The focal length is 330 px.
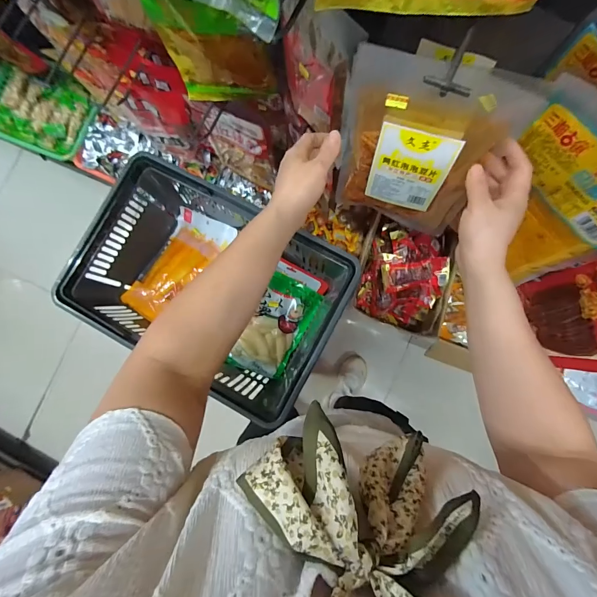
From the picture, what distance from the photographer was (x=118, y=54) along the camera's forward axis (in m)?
0.72

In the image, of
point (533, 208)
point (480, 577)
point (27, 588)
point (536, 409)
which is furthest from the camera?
point (533, 208)

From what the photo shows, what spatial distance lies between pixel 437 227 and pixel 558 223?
0.15 m

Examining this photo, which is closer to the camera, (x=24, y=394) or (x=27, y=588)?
(x=27, y=588)

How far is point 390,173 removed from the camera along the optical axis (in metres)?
0.43

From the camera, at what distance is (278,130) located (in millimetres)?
854

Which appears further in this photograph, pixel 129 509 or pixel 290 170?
pixel 290 170

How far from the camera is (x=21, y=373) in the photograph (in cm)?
161.2

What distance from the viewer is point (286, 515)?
0.17 meters

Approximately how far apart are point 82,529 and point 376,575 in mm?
146

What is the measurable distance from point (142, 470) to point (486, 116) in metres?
0.44

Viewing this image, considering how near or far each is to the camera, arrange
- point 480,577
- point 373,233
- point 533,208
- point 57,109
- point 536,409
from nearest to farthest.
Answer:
point 480,577
point 536,409
point 533,208
point 373,233
point 57,109

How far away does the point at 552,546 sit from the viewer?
0.18 metres

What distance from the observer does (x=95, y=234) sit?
602 millimetres

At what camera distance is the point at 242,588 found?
0.15 metres

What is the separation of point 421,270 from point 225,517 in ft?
2.82

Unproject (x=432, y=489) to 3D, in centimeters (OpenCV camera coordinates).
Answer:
(8.1, 11.5, 20.2)

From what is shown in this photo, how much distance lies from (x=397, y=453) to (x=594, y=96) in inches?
14.11

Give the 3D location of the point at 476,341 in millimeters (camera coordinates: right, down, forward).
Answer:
(187, 45, 349)

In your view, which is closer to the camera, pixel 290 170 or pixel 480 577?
pixel 480 577

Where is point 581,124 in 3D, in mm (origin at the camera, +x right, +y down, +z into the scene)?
(274, -169, 320)

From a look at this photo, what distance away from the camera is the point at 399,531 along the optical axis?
175 mm

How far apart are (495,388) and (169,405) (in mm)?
309
